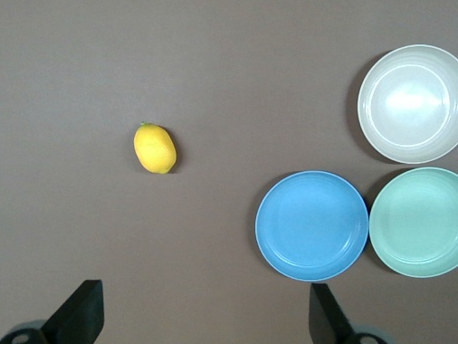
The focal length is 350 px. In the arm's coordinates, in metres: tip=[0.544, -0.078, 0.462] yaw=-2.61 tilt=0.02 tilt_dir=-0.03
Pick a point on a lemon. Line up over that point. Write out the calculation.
Lemon: at (155, 148)
Where the gripper would land: (228, 182)
Offset right in the picture ≈ -0.112 m
Offset up in the picture ≈ 0.066 m
Picture right, in the arm's axes = (cos(yaw), sin(yaw)) = (cos(-2.61), sin(-2.61)) = (-0.862, -0.507)
Picture up, in the arm's axes = (-sin(yaw), cos(yaw)) = (0.507, -0.862)
Move = offset right * picture right + offset up * picture up = -0.112 * (-0.862, -0.507) + 0.066 * (0.507, -0.862) = (0.130, 0.000) m
Target = tip + move = (0.544, -0.078) + (0.130, 0.000) = (0.674, -0.078) m
Length of the move = sqrt(0.130^2 + 0.000^2) = 0.130 m
Lined up before the move (within 0.02 m)? 0.130 >= 0.02, so no
